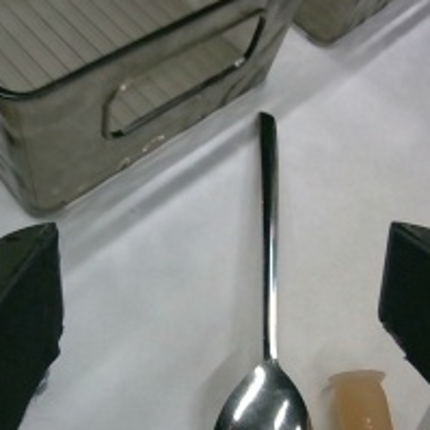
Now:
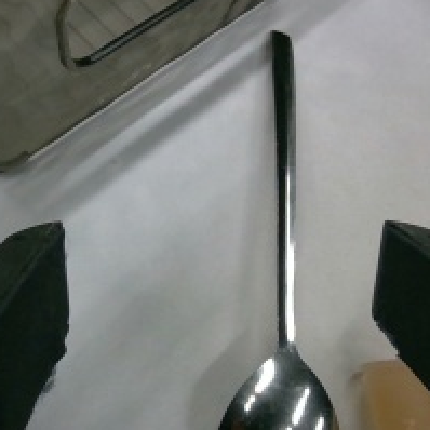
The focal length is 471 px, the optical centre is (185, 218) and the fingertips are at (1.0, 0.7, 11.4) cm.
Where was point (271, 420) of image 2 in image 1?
[256, 421]
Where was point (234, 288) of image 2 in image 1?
[228, 315]
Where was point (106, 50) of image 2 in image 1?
[134, 126]
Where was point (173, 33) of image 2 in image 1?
[183, 113]
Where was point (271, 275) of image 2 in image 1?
[258, 304]
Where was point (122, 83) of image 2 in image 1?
[141, 149]
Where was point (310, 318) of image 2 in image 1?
[289, 341]
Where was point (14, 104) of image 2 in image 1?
[62, 164]
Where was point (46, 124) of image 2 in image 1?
[82, 180]
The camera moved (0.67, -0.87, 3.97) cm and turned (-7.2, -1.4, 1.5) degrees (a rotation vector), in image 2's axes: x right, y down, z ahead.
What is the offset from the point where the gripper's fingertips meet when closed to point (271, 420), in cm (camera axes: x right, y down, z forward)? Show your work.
Match in image 1: (256, 421)
Lens distortion: small
Corrected for the turn = (256, 421) rotated by (7.2, 1.4, -1.5) degrees = (269, 353)
Parallax in y = 353 - 420 = -67 px
Pixels from centre = 353 - 218 = 135 px
Depth = (focal length * move down - pixels from centre * move ahead) / parallax = (471 * (-0.87) - 135 * 3.97) / (-67) = (-409.77 - 535.95) / (-67) = -945.72 / (-67) = 14.1 cm
Right of the camera = (x - centre x) * depth / focal length = (271 - 185) * 14.1 / 471 = 2.6 cm
Down from the camera = (y - centre y) * depth / focal length = (420 - 218) * 14.1 / 471 = 6.0 cm
From the fingertips = (right, down, depth) - fingertips = (2.6, 6.0, 14.1) - (1.0, 0.7, 11.4) = (1.6, 5.3, 2.7) cm
Between the fingers? no
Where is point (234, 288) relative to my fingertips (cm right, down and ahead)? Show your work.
Match in image 1: (228, 315)
Lens distortion: small
Corrected for the turn = (228, 315) rotated by (7.2, 1.4, -1.5) degrees = (241, 253)
Parallax in y = 253 - 288 = -35 px
Pixels from centre = 253 - 218 = 35 px
Depth = (focal length * move down - pixels from centre * move ahead) / parallax = (471 * (-0.87) - 35 * 3.97) / (-35) = (-409.77 - 138.95) / (-35) = -548.72 / (-35) = 15.7 cm
Right of the camera = (x - centre x) * depth / focal length = (234 - 185) * 15.7 / 471 = 1.6 cm
Down from the camera = (y - centre y) * depth / focal length = (288 - 218) * 15.7 / 471 = 2.3 cm
From the fingertips = (right, down, depth) - fingertips = (1.6, 2.3, 15.7) - (1.0, 0.7, 11.4) = (0.6, 1.6, 4.3) cm
Between the fingers? no
